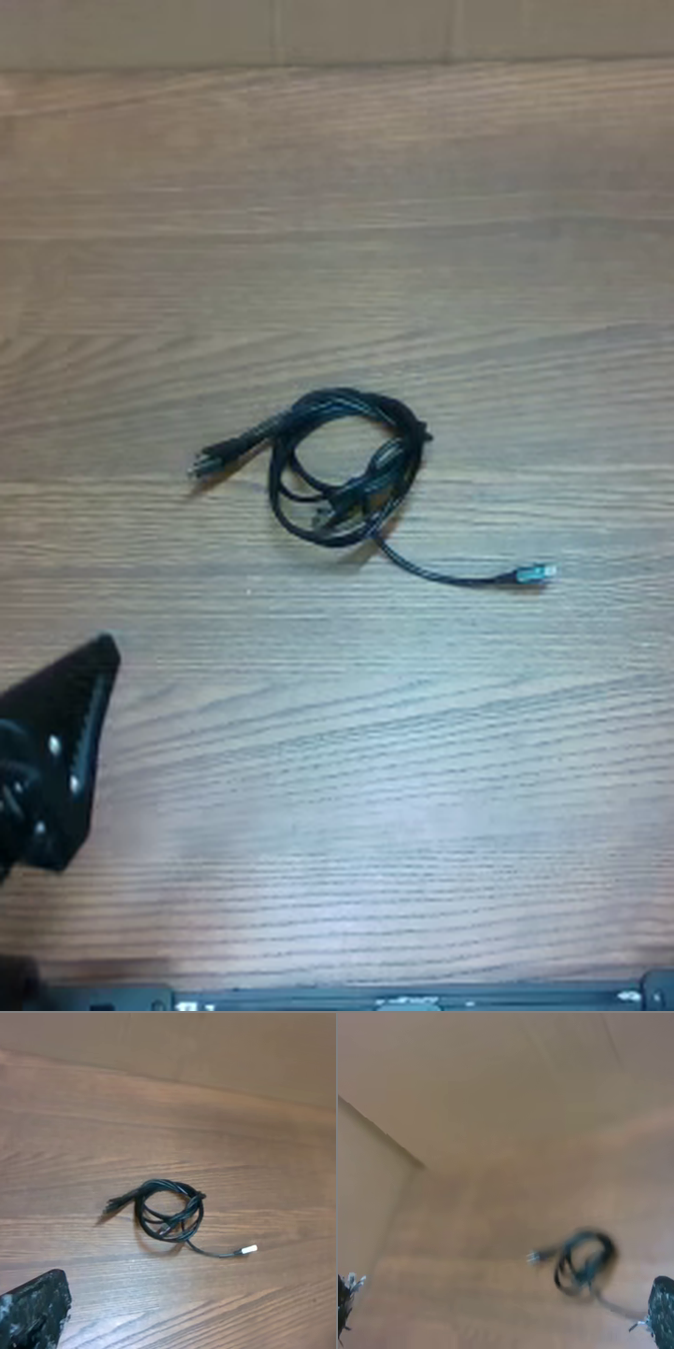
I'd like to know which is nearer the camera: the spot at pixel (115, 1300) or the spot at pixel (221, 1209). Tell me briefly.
Pretty sure it's the spot at pixel (115, 1300).
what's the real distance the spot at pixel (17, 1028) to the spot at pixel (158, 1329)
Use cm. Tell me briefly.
It comes to 60.9 cm.
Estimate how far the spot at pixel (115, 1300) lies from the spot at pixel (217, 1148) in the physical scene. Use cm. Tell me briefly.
Roughly 39.3 cm.
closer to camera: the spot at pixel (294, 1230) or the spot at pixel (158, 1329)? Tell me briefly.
I'd say the spot at pixel (158, 1329).
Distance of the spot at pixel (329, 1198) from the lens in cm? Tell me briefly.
71.5 cm or so.
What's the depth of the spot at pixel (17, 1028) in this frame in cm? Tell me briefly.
It's 63.8 cm away.
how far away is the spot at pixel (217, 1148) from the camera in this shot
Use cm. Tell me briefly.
The camera is 69.5 cm from the spot at pixel (217, 1148).
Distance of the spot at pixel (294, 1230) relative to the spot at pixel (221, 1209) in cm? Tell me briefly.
Around 17.5 cm, point to point.
